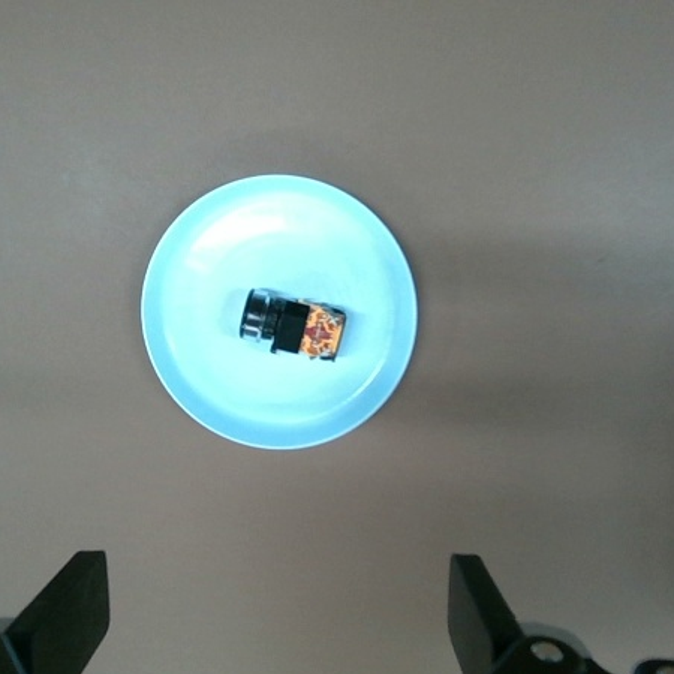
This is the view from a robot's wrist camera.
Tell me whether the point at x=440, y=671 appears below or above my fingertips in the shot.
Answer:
below
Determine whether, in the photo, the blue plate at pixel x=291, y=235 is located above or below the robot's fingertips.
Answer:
above
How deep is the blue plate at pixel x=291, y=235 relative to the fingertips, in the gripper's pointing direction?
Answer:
9.3 inches
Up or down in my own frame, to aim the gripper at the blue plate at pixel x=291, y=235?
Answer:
up
